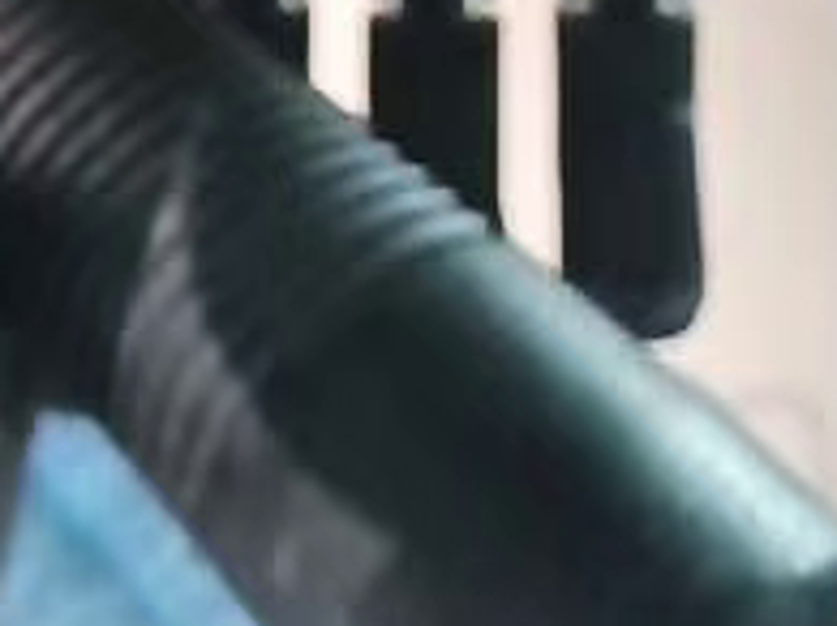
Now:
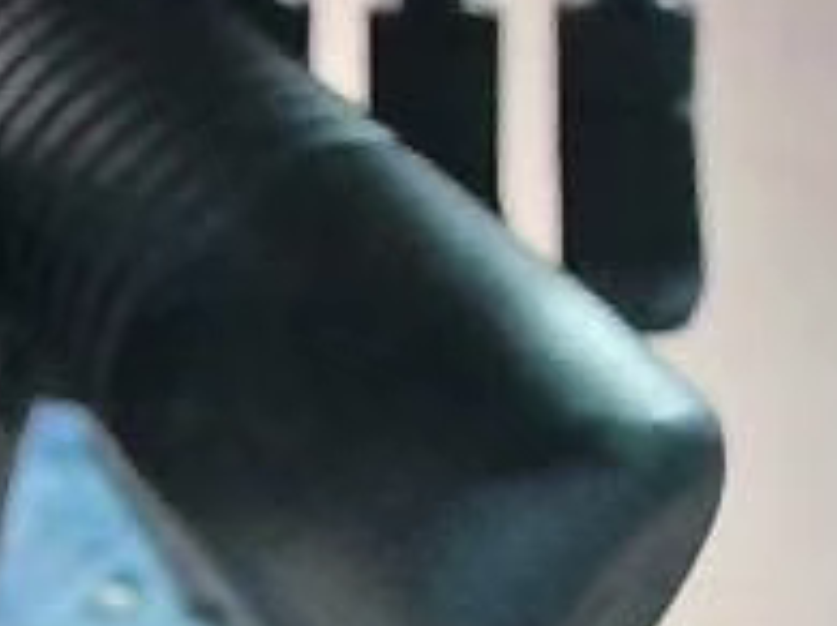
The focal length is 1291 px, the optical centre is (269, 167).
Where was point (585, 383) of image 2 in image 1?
on the gripper
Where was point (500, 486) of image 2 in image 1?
on the gripper
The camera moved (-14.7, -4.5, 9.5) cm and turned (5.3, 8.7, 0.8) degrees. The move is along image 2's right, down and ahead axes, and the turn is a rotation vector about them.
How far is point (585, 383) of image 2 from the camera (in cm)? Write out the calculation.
In image 1: it moves with the camera, so can't triangulate
Depth ≈ 7.2 cm
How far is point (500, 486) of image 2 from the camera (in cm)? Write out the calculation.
In image 1: it moves with the camera, so can't triangulate
Depth ≈ 6.8 cm
